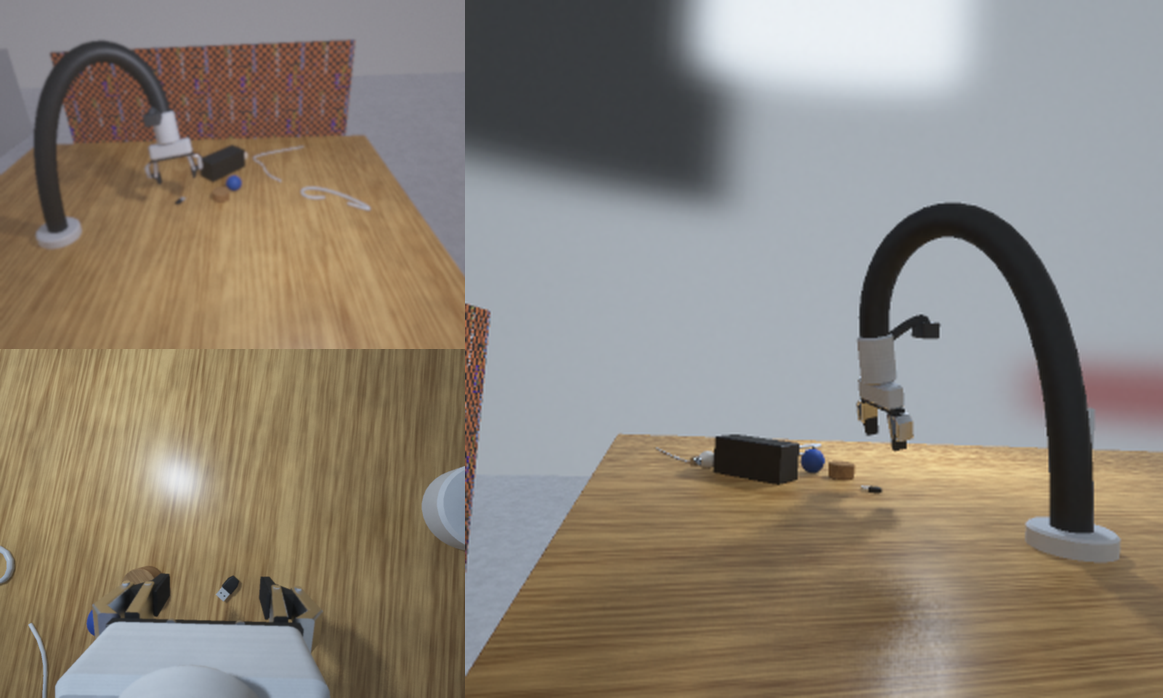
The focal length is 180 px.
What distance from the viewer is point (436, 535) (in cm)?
19.8

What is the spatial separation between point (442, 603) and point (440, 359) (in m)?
0.280

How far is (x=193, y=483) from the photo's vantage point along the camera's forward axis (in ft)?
0.773

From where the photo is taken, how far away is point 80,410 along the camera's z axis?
0.264 meters

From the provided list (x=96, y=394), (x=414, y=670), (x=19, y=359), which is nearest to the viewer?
(x=414, y=670)

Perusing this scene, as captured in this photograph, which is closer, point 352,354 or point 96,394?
point 352,354

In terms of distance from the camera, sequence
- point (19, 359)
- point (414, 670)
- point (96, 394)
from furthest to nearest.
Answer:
point (19, 359) → point (96, 394) → point (414, 670)

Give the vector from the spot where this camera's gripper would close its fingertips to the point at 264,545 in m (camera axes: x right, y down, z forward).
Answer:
(0.052, -0.025, 0.069)

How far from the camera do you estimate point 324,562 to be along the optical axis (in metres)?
0.210

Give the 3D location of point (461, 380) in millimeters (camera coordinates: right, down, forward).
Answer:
(265, -165, 211)

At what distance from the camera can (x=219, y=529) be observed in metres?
0.227

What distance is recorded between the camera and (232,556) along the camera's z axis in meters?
0.222

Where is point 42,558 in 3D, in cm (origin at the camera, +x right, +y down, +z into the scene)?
(-26.0, 4.8, 25.0)

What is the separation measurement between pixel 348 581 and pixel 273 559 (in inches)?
3.37

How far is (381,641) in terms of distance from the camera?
196 millimetres

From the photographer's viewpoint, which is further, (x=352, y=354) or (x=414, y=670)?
(x=352, y=354)

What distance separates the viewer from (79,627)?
0.235m

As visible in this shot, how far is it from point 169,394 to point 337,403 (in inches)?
8.68

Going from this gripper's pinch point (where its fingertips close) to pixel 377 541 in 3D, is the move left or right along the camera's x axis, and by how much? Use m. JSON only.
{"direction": "right", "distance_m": 0.178}

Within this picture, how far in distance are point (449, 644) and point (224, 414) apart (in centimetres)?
36.0

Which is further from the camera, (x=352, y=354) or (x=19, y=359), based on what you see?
(x=19, y=359)

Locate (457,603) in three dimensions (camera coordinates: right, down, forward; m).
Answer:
(0.237, 0.084, 0.192)

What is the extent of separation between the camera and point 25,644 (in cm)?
24.1

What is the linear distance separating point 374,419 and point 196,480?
0.228 meters

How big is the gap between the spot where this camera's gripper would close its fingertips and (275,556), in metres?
0.095

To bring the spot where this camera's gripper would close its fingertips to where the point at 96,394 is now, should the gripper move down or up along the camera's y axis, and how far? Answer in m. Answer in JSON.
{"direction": "up", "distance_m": 0.238}

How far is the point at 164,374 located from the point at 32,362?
8.63 inches
